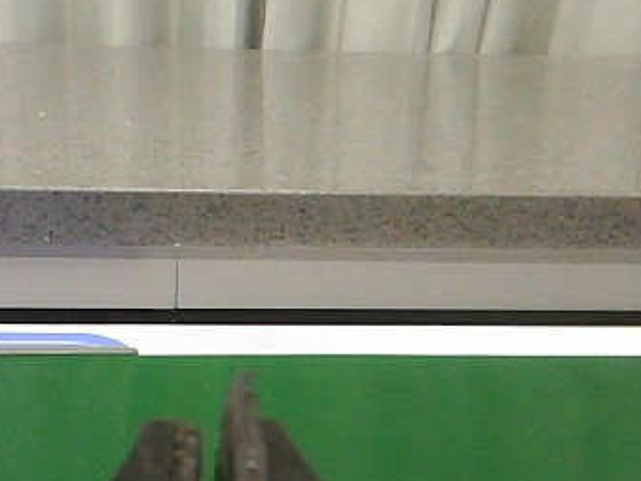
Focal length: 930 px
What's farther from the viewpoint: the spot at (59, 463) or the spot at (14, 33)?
The spot at (14, 33).

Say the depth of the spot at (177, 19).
119.2 cm.

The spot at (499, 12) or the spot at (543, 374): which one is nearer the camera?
The spot at (543, 374).

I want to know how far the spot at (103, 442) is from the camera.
36.0 cm.

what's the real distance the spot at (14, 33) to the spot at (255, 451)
114.9 cm.

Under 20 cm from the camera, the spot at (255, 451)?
Yep.

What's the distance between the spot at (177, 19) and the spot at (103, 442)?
91.3 cm.

